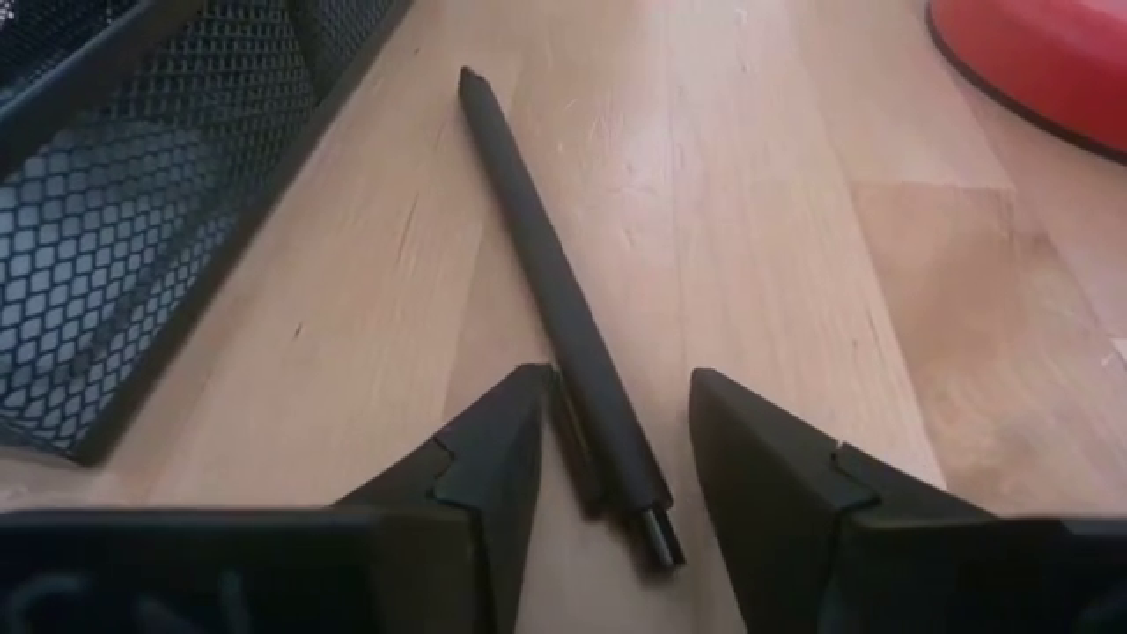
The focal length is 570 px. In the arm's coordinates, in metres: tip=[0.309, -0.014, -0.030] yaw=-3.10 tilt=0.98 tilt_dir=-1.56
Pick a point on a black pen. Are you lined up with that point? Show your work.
Black pen: at (608, 449)
Going straight down, the gripper lands at: (619, 413)
Error right in the image ~ -0.004 m
Error up in the image ~ -0.013 m
Image right, in the arm's axes = (cos(yaw), sin(yaw)) = (cos(-3.10), sin(-3.10)) = (-0.999, -0.042)
Image up, in the arm's axes = (-sin(yaw), cos(yaw)) = (0.042, -0.999)
Move = error right * image right + error up * image up = -0.004 * (-0.999, -0.042) + (-0.013) * (0.042, -0.999) = (0.003, 0.013) m
New position = tip + move = (0.309, -0.014) + (0.003, 0.013) = (0.312, -0.001) m
Length of the move = sqrt(0.003**2 + 0.013**2) = 0.013 m
Lined up (within 0.02 m)? 0.013 < 0.02, so yes
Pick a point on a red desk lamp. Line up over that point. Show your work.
Red desk lamp: at (1039, 50)
Going straight down, the gripper lands at: (619, 413)
Error right in the image ~ 0.120 m
Error up in the image ~ 0.103 m
Image right, in the arm's axes = (cos(yaw), sin(yaw)) = (cos(-3.10), sin(-3.10)) = (-0.999, -0.042)
Image up, in the arm's axes = (-sin(yaw), cos(yaw)) = (0.042, -0.999)
Move = error right * image right + error up * image up = 0.120 * (-0.999, -0.042) + 0.103 * (0.042, -0.999) = (-0.116, -0.108) m
New position = tip + move = (0.309, -0.014) + (-0.116, -0.108) = (0.193, -0.122) m
Length of the move = sqrt((-0.116)**2 + (-0.108)**2) = 0.158 m
Lined up already (within 0.02 m)? 0.158 >= 0.02, so no
